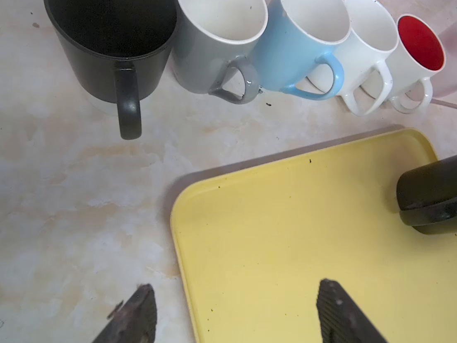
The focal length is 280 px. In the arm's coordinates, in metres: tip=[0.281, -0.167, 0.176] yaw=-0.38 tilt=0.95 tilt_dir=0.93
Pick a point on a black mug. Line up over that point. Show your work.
Black mug: pixel (111, 5)
Spot straight below the gripper: (169, 289)
Error right in the image ≈ -0.079 m
Error up in the image ≈ 0.205 m
Image right, in the arm's axes = (cos(yaw), sin(yaw)) = (cos(-0.38), sin(-0.38)) = (0.929, -0.371)
Image up, in the arm's axes = (-sin(yaw), cos(yaw)) = (0.371, 0.929)
Move = error right × image right + error up × image up = -0.079 × (0.929, -0.371) + 0.205 × (0.371, 0.929) = (0.003, 0.220) m
New position = tip + move = (0.281, -0.167) + (0.003, 0.220) = (0.284, 0.053) m
Distance to move = √(0.003² + 0.220²) = 0.220 m
Lined up before the move (within 0.02 m)? 0.220 ≥ 0.02, so no
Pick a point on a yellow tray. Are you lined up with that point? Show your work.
Yellow tray: pixel (294, 221)
Spot straight below the gripper: (169, 289)
Error right in the image ≈ 0.124 m
Error up in the image ≈ 0.060 m
Image right, in the arm's axes = (cos(yaw), sin(yaw)) = (cos(-0.38), sin(-0.38)) = (0.929, -0.371)
Image up, in the arm's axes = (-sin(yaw), cos(yaw)) = (0.371, 0.929)
Move = error right × image right + error up × image up = 0.124 × (0.929, -0.371) + 0.060 × (0.371, 0.929) = (0.137, 0.010) m
New position = tip + move = (0.281, -0.167) + (0.137, 0.010) = (0.418, -0.157) m
Distance to move = √(0.137² + 0.010²) = 0.137 m
Lined up (within 0.02 m)? 0.137 ≥ 0.02, so no
